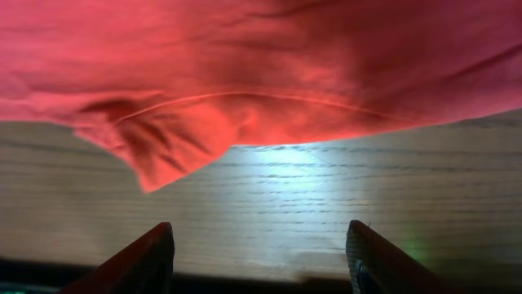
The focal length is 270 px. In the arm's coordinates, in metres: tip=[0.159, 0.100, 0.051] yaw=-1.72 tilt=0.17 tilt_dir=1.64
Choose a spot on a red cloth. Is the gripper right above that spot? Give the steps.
Red cloth: pixel (176, 78)
Spot straight below the gripper: (277, 154)
Gap right in the picture ≈ -0.050 m
Gap up in the picture ≈ 0.045 m
Picture right, in the arm's axes = (cos(yaw), sin(yaw)) = (cos(-1.72), sin(-1.72)) = (-0.149, -0.989)
Picture up, in the arm's axes = (-sin(yaw), cos(yaw)) = (0.989, -0.149)
Move = gap right · picture right + gap up · picture up = -0.050 · (-0.149, -0.989) + 0.045 · (0.989, -0.149) = (0.052, 0.043) m
Goal = tip + move = (0.159, 0.100) + (0.052, 0.043) = (0.211, 0.143) m
Length of the move = √(0.052² + 0.043²) = 0.067 m
Lined up (within 0.02 m)? 0.067 ≥ 0.02, so no
